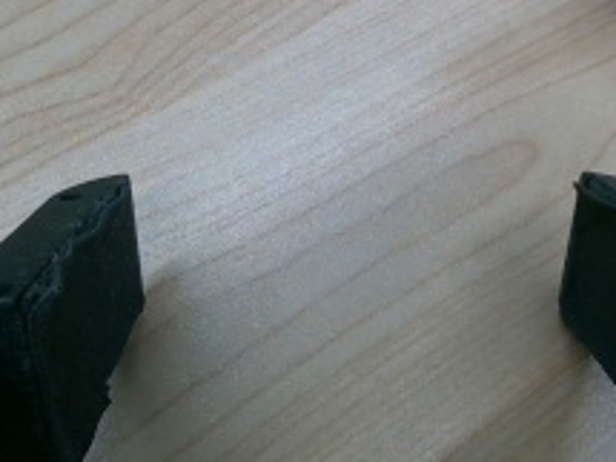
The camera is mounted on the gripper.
1. distance from camera to the surface at <156, 167>? Answer in centimetres. Format: JSON
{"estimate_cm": 11.4}
2. how far is it the surface at <181, 322> to the surface at <153, 205>
Answer in centimetres. Format: JSON
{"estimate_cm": 2.3}
3. Estimate the camera's range to the surface at <525, 139>. Answer in centimetres. Format: JSON
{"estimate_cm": 11.8}
4. Give me the range from the camera to the surface at <153, 205>. Answer in centimetres. Format: JSON
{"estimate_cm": 11.1}
5. how far is it the surface at <373, 236> to the surface at <345, 159>
Answer in centimetres. Format: JSON
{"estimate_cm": 1.6}
6. Report the depth value at the surface at <181, 322>. Answer in centimetres. Format: JSON
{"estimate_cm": 10.2}
